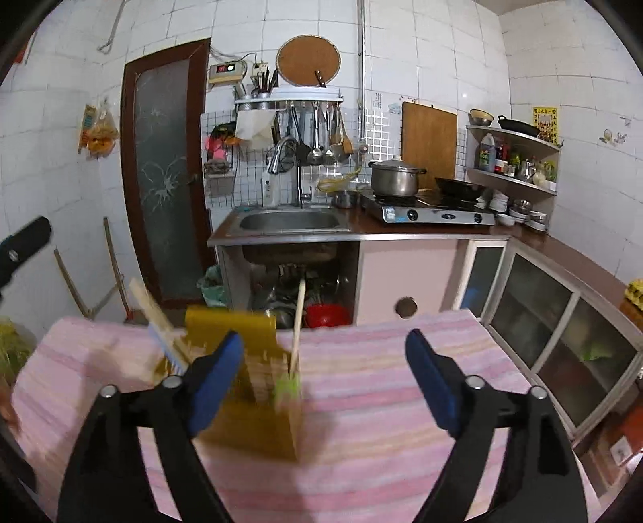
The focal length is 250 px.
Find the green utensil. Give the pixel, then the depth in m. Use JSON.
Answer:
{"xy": [287, 387], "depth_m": 0.201}

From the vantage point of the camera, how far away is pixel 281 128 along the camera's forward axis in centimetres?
121.8

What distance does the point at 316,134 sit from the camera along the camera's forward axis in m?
1.228

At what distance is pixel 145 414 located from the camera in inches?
2.21

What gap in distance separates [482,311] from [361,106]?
148.2 cm

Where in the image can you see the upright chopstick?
[298, 322]

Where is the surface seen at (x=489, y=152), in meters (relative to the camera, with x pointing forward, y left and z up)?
(1.278, -1.136, 0.764)

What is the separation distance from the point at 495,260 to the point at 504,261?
0.216 ft

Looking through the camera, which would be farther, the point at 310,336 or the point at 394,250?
the point at 394,250

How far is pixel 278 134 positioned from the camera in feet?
3.987

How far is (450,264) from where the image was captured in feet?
3.945

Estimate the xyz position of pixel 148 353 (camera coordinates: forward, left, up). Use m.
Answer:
(0.359, 0.327, -0.167)

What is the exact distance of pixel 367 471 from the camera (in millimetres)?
215

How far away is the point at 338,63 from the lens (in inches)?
43.48

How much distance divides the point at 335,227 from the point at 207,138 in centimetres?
94.5

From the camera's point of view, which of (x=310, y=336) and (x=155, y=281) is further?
(x=155, y=281)

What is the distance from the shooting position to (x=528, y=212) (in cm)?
130.6

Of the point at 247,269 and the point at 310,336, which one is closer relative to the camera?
the point at 310,336

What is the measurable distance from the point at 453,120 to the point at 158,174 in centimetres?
199.9
